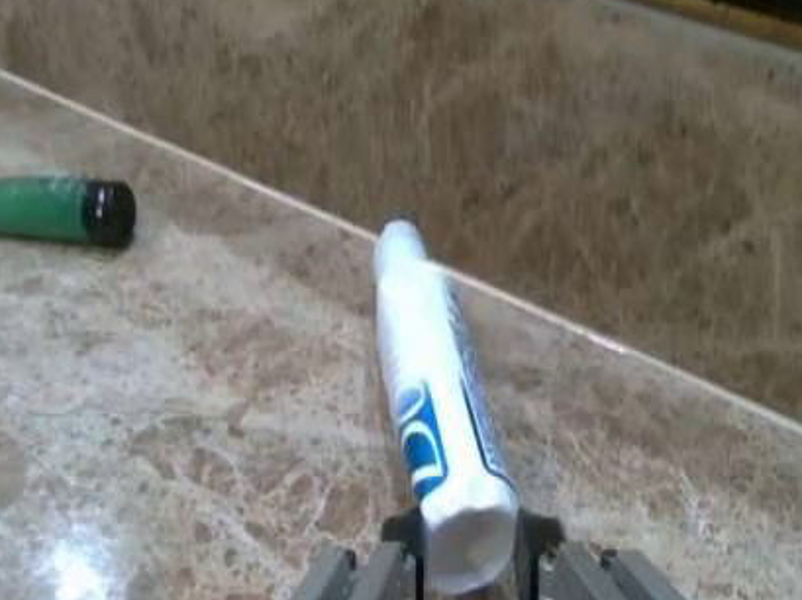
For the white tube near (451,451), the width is 0.032 metres.
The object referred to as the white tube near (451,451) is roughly 0.149 metres long.
